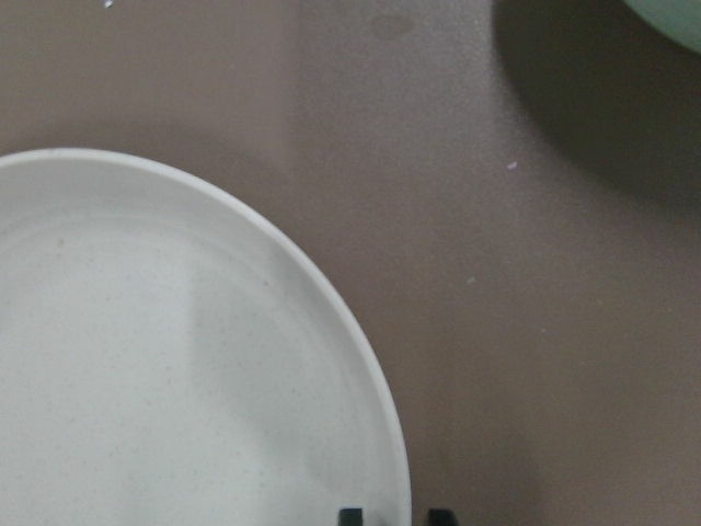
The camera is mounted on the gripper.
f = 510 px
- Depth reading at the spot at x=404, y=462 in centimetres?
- 15.0 cm.
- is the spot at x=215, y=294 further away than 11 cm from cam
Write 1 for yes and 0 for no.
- 1
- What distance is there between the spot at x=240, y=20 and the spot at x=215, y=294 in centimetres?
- 9.0 cm.
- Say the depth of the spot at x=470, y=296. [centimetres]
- 15.7 cm.
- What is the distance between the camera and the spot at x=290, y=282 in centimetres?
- 15.7 cm.
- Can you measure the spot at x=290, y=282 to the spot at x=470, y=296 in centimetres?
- 5.6 cm.
